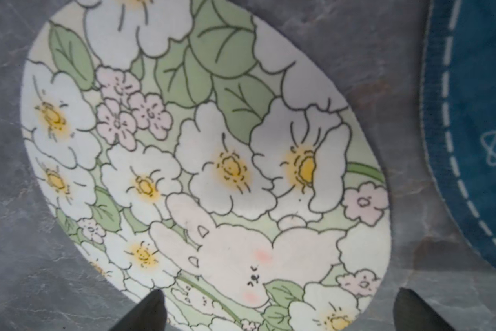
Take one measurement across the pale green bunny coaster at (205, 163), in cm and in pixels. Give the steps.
Real size ~ 16.9 cm
Edge pixels: (54, 15), (356, 317)
Size in pixels = sqrt((356 - 54)**2 + (317 - 15)**2) = 427 px
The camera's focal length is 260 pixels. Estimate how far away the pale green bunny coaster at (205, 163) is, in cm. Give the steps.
Distance from the camera = focal length * real size / size in pixels = 260 * 16.9 / 427 = 10.3 cm
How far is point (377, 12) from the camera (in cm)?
7.1
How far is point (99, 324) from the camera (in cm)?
20.2
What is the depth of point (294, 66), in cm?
8.2
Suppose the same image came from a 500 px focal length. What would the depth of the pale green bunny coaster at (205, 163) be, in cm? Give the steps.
Distance from the camera = focal length * real size / size in pixels = 500 * 16.9 / 427 = 19.8 cm
